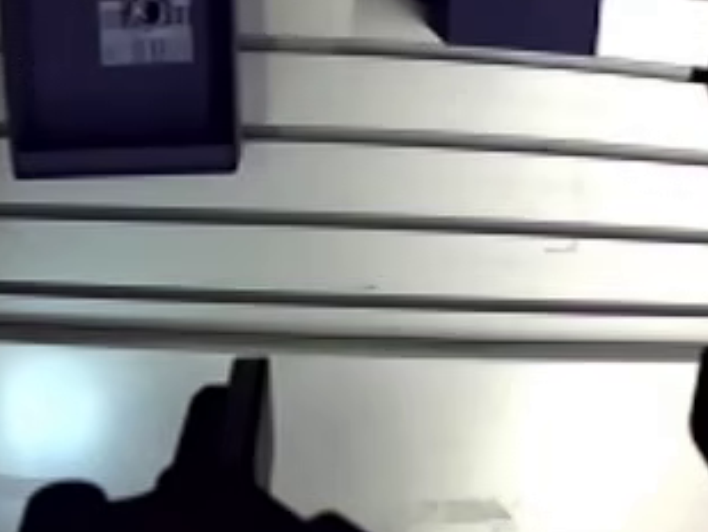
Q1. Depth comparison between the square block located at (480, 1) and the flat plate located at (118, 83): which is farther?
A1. the flat plate

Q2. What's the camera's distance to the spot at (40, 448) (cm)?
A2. ~54 cm

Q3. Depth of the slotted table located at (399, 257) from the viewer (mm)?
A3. ~516 mm

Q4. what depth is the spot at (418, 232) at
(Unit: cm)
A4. ~51 cm

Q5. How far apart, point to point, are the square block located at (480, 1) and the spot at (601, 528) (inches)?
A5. ~15 in

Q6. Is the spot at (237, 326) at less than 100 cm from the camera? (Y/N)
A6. Y

